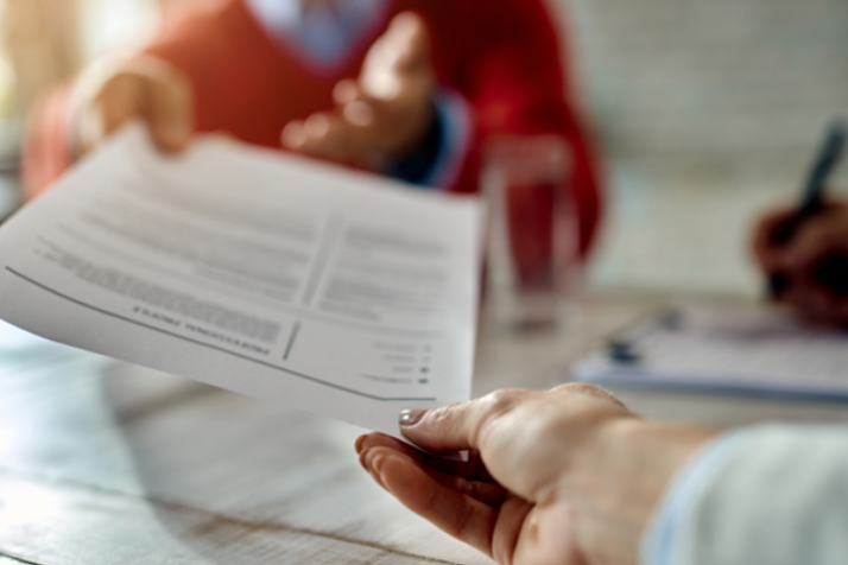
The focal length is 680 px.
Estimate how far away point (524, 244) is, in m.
0.669
